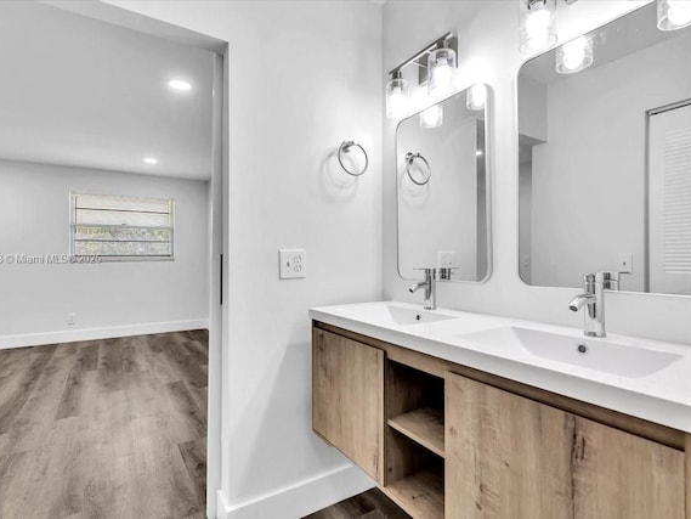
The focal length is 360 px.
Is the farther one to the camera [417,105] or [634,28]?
[417,105]

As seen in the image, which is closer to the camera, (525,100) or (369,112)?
(525,100)

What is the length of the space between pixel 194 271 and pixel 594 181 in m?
5.55

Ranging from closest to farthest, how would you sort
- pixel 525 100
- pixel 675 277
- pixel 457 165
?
pixel 675 277
pixel 525 100
pixel 457 165

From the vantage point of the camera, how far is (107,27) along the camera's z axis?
6.41 feet

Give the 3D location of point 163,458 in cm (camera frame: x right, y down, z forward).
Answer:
(-105, 114, 205)

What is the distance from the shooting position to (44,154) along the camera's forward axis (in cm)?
426

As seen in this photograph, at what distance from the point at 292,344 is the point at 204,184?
4.84m

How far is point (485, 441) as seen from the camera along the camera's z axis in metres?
0.87

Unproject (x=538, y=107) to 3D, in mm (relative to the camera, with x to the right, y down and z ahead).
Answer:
(676, -532, 1293)

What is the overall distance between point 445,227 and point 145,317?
5134 millimetres

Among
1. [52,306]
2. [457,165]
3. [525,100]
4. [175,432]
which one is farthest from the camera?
[52,306]

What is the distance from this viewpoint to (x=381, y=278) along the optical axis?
197 cm

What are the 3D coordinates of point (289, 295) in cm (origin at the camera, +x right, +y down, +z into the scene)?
(-26, 17, 166)

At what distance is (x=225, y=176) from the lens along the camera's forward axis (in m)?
1.55

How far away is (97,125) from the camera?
3382mm

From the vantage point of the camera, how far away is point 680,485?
587 millimetres

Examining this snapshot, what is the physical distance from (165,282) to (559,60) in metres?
5.55

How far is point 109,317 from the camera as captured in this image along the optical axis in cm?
506

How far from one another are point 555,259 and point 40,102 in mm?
3745

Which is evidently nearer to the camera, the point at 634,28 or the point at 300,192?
the point at 634,28

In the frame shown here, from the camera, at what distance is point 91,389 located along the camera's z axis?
10.2 feet

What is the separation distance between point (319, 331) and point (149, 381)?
2.59 m
